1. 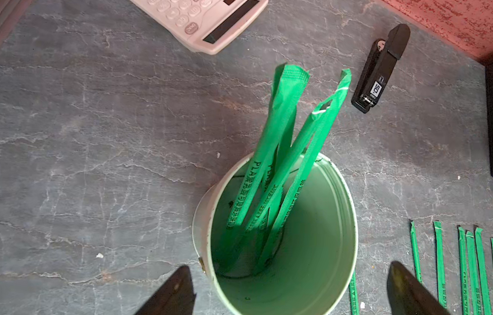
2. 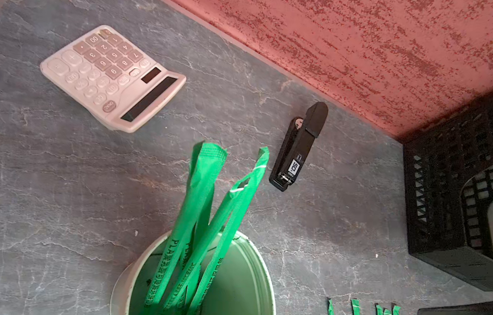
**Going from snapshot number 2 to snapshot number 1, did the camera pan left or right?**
left

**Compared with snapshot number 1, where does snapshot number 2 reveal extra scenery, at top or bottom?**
top

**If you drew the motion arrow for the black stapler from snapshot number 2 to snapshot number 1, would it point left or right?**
right

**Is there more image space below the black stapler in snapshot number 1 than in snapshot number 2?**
yes

